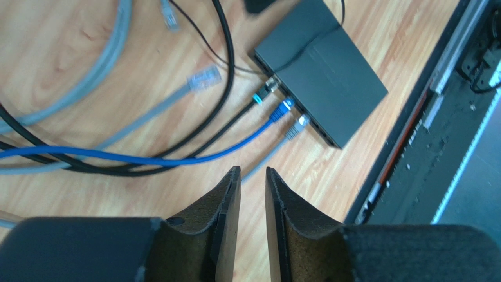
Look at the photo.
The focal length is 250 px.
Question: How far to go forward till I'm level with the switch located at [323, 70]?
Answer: The switch located at [323, 70] lies ahead of the gripper tips, along the gripper axis, by 6.6 inches.

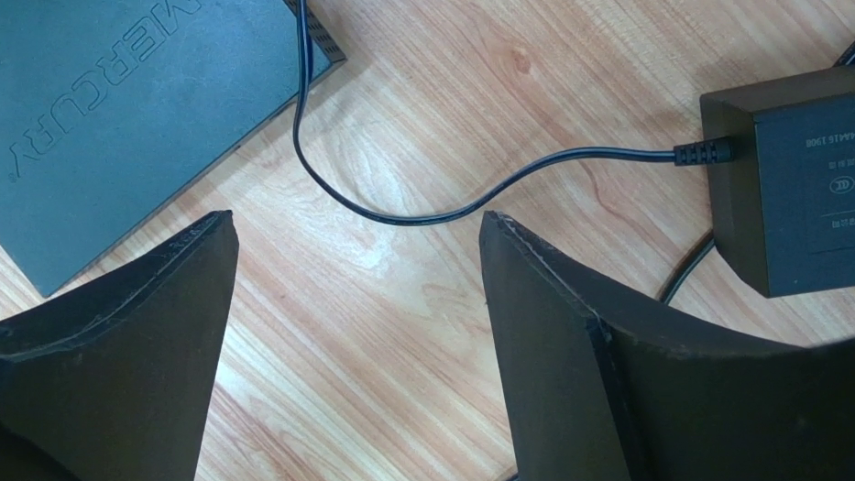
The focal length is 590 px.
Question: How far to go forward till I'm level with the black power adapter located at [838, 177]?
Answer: The black power adapter located at [838, 177] lies ahead of the gripper tips, along the gripper axis, by 0.7 inches.

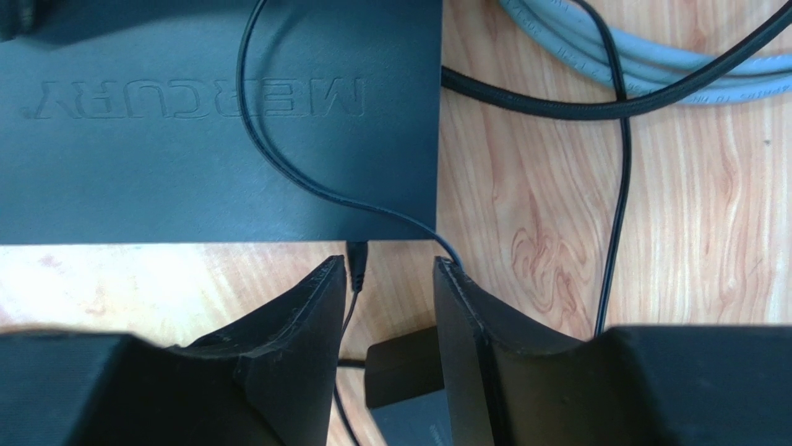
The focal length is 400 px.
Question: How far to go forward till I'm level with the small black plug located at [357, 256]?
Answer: The small black plug located at [357, 256] lies ahead of the gripper tips, along the gripper axis, by 0.4 inches.

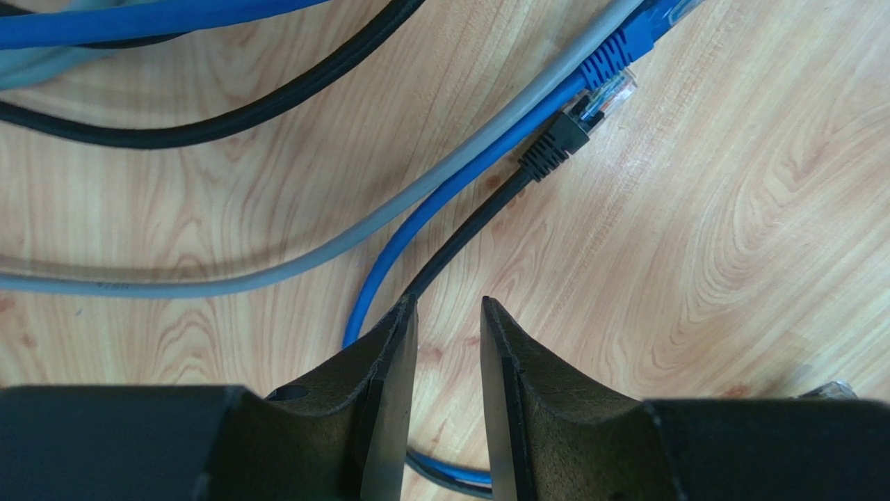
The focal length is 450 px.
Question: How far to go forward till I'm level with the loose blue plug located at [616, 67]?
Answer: The loose blue plug located at [616, 67] lies ahead of the gripper tips, along the gripper axis, by 1.8 inches.

